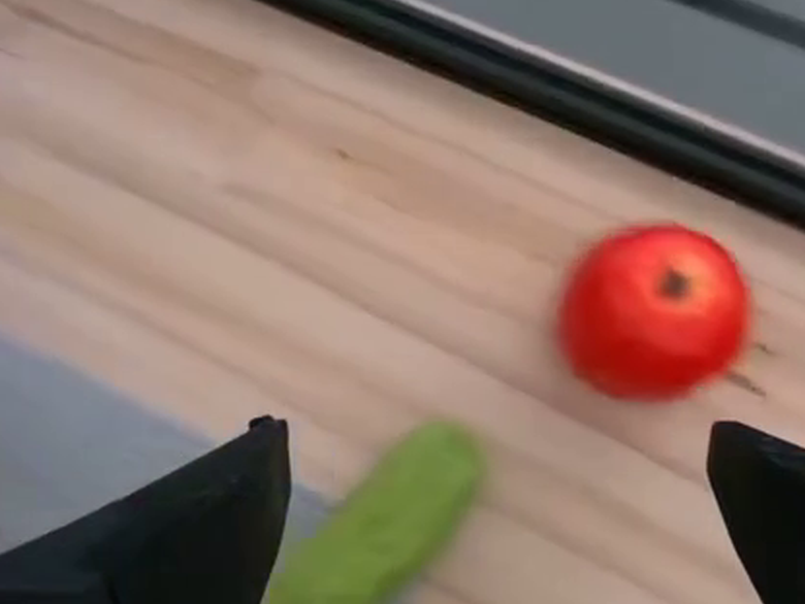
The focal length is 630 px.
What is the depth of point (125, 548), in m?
0.062
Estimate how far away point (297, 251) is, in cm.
30.1
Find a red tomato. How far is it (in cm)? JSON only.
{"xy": [654, 307], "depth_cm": 22.7}
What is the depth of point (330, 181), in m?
0.313
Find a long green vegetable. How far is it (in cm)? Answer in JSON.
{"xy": [367, 546], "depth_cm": 22.5}
